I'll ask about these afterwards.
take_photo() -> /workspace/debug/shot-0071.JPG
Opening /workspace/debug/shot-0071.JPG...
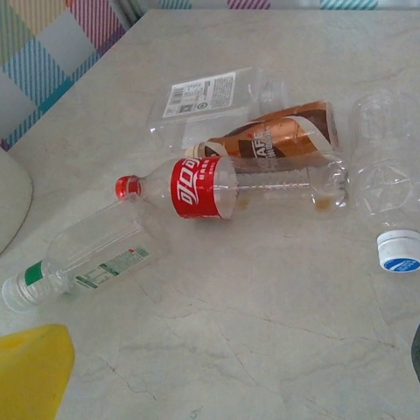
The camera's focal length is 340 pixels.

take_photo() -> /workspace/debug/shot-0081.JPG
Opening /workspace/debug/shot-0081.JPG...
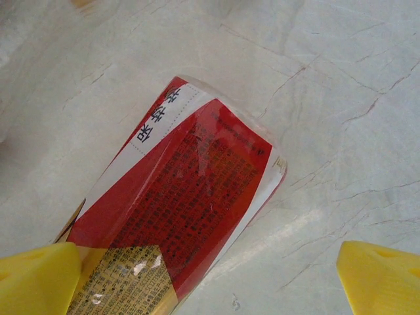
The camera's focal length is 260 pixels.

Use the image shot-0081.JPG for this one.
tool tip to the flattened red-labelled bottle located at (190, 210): 0.7 inches
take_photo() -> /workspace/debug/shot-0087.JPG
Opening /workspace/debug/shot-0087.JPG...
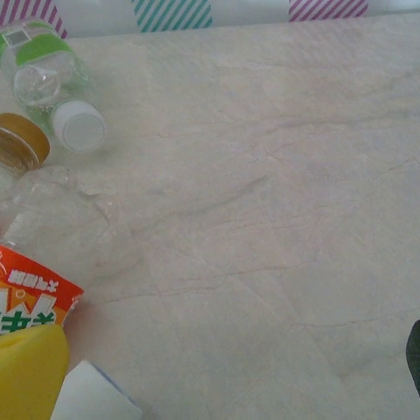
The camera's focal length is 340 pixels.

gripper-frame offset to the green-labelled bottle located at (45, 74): Left by 5.3 inches, up by 2.1 inches, forward by 7.5 inches
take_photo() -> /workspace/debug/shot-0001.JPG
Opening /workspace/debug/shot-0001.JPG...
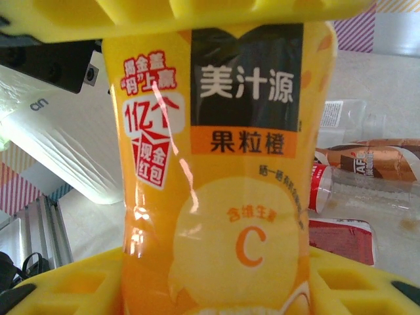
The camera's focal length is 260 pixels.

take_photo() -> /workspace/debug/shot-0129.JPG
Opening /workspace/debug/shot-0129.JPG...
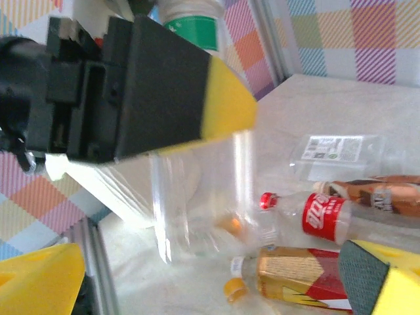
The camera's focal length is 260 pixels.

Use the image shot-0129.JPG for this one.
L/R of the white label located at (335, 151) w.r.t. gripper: Right
